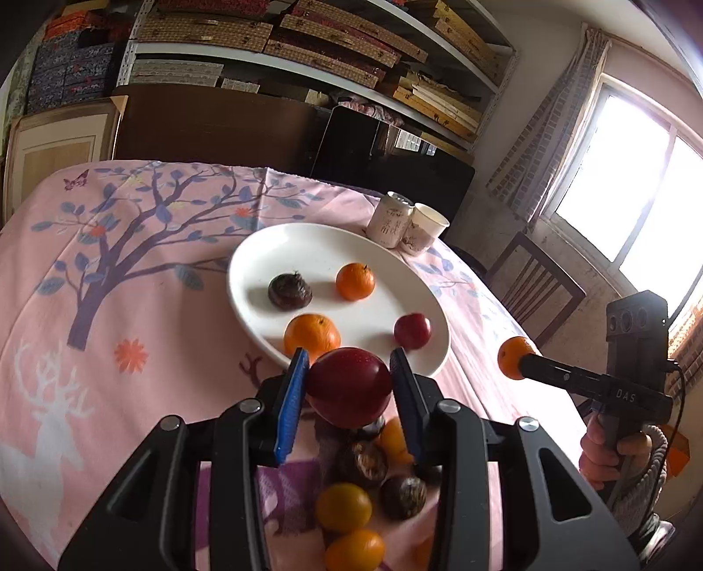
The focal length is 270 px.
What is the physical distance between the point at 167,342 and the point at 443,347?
0.27m

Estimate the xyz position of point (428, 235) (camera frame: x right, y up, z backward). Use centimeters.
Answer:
(14.6, 9.7, -46.8)

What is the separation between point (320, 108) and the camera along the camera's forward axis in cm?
96.8

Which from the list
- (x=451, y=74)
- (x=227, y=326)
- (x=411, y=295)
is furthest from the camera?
(x=451, y=74)

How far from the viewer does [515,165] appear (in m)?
1.21

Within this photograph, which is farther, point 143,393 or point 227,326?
point 227,326

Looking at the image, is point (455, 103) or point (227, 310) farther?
point (455, 103)

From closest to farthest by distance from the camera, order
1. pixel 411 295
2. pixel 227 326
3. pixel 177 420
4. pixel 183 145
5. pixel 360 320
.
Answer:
pixel 177 420, pixel 227 326, pixel 360 320, pixel 411 295, pixel 183 145

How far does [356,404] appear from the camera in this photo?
103 mm

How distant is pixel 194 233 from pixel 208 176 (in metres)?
0.18

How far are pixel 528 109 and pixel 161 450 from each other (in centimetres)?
189.5

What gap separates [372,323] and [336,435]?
0.14m

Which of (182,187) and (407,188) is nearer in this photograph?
(182,187)

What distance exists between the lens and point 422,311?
0.34m

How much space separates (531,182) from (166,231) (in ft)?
5.07

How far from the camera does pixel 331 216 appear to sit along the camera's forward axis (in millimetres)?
494

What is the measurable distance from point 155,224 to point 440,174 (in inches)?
56.02

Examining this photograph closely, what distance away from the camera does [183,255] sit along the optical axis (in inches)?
10.67

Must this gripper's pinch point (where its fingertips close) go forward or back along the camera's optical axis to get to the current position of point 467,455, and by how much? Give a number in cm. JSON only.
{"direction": "back", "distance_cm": 7.7}

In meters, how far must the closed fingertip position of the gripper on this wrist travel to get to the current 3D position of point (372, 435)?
0.10

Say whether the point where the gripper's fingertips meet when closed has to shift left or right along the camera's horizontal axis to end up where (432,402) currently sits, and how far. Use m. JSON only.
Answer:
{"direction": "right", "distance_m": 0.028}

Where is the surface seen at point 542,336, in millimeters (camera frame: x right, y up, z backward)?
(706, -173, -785)

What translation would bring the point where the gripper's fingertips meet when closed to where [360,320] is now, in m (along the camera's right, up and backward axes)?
(0.014, -0.001, -0.174)

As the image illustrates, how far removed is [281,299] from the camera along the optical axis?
0.26 metres

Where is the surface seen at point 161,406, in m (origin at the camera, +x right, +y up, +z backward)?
(-0.138, -0.087, -0.151)

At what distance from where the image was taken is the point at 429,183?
1358mm

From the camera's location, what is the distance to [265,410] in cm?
7.7
